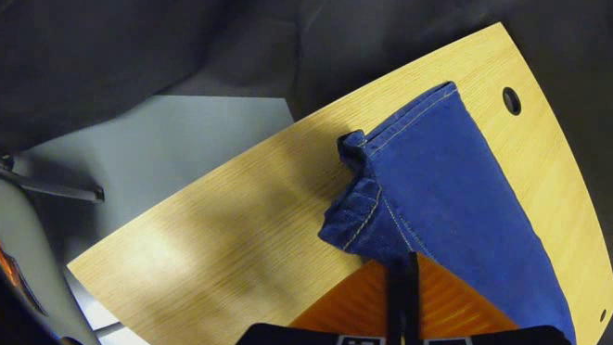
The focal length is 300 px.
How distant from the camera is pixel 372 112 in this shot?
1.006 feet

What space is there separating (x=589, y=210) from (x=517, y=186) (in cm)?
39.0

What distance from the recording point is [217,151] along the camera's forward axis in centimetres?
100.8

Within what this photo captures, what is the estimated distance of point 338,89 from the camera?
855 mm

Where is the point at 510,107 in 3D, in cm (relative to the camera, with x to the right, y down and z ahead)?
(35.3, -12.5, 41.7)

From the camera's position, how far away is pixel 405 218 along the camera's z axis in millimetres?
302

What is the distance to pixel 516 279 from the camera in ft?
1.15

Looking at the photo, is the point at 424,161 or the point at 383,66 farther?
the point at 383,66

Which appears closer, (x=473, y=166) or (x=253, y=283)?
(x=253, y=283)

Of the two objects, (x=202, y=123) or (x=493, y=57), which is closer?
(x=493, y=57)

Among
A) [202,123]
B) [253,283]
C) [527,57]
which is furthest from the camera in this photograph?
[202,123]

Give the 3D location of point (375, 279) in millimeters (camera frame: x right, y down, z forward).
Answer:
(25, 52, 116)

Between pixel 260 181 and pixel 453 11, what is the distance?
58.8 cm

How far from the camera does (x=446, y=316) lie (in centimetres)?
8.2

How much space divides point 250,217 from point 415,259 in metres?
0.16

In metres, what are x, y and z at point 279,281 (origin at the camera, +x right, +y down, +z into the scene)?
(-0.030, 0.108, 0.247)

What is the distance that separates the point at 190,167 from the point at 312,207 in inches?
31.91

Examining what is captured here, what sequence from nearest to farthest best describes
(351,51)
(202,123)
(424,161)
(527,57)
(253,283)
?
(253,283) < (424,161) < (527,57) < (351,51) < (202,123)

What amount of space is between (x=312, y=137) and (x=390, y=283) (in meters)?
0.19

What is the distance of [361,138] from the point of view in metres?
0.28

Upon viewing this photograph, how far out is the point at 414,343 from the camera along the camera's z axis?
6.9cm

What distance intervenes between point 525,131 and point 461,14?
1.098 feet

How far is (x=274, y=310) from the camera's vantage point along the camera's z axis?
0.24 metres
